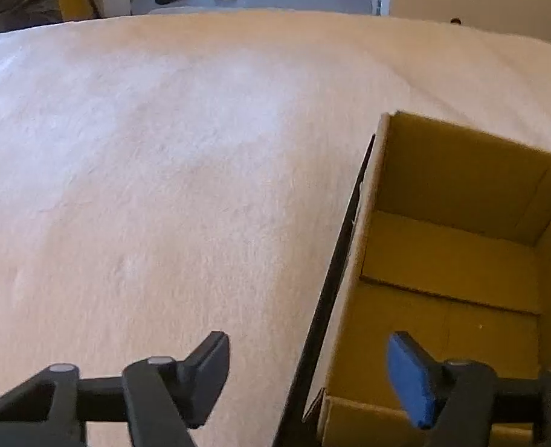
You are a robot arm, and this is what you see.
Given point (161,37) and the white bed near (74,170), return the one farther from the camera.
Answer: point (161,37)
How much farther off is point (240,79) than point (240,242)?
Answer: 16.7 centimetres
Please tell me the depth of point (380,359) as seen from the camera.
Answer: 26.1 centimetres
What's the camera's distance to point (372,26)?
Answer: 60.3 centimetres
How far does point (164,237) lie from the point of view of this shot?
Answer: 34.7 centimetres
